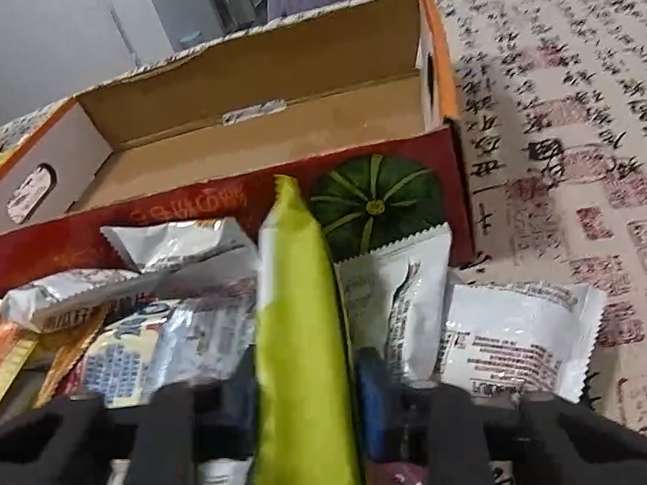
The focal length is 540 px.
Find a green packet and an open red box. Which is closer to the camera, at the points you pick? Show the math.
Green packet: pixel (303, 326), depth ≈ 12.8 cm
Open red box: pixel (238, 145), depth ≈ 40.6 cm
Compare the depths: 12.8 < 40.6
Closer to the camera: green packet
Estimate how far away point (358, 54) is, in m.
0.397
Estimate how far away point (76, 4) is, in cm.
259.7
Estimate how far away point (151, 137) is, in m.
0.469
